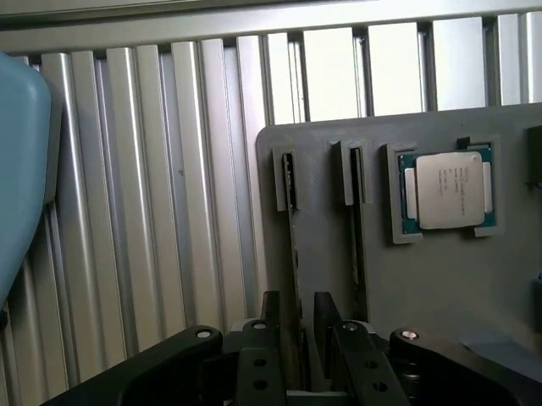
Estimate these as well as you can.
Operator: Tell me how far into the scene the processor chip sits, measured from the camera. In inches, please. No need to be exact.
Robot: It's roughly 7in from the lens.
